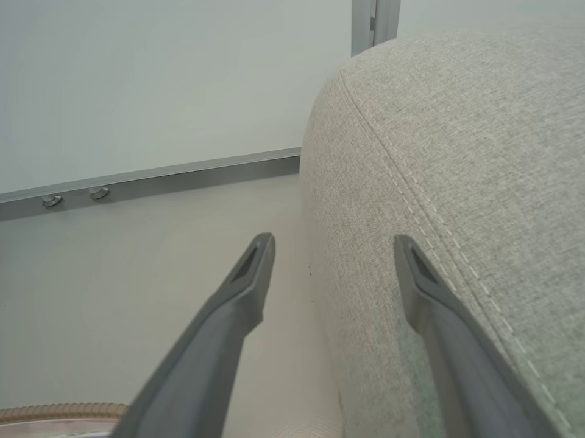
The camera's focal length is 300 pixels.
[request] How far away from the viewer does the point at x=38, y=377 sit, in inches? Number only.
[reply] 17.2
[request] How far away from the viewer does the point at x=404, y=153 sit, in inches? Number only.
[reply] 5.8
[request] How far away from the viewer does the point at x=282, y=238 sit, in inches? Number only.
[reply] 21.5
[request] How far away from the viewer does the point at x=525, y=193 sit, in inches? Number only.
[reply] 4.1
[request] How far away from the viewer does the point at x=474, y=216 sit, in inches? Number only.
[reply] 4.3
